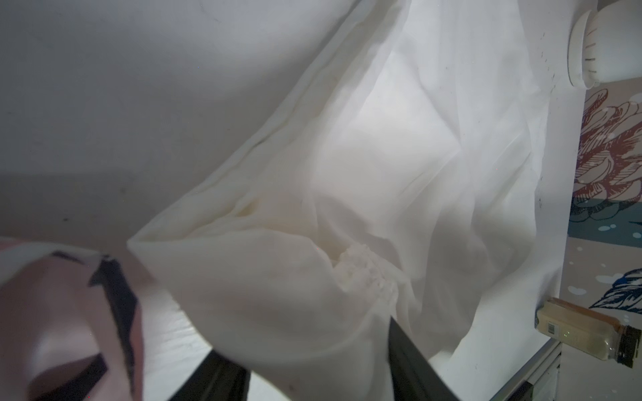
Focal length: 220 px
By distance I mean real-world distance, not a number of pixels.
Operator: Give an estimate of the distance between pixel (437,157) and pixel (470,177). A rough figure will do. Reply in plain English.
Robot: Roughly 72 millimeters in a straight line.
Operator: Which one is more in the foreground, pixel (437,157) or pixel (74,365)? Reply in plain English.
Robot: Pixel (74,365) sits closer.
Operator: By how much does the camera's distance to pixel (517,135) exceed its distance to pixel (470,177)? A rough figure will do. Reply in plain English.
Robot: Looks like 56 millimeters.
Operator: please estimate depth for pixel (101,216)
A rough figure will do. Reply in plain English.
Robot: Pixel (101,216) sits about 94 millimeters away.
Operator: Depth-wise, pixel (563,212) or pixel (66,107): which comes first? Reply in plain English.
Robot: Pixel (66,107) is nearer.
